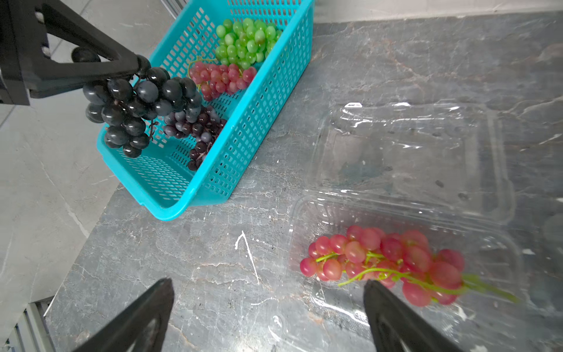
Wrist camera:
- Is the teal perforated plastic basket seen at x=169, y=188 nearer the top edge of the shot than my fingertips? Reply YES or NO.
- YES
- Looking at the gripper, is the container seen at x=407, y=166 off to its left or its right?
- right
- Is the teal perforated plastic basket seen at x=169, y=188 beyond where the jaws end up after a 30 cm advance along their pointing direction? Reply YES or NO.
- NO
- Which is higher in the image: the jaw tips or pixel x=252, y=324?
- the jaw tips
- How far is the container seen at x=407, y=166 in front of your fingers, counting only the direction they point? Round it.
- 0.15 m
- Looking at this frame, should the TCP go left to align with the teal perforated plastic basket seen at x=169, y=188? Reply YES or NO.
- YES
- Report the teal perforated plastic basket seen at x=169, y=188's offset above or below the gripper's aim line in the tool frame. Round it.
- 0.05 m down
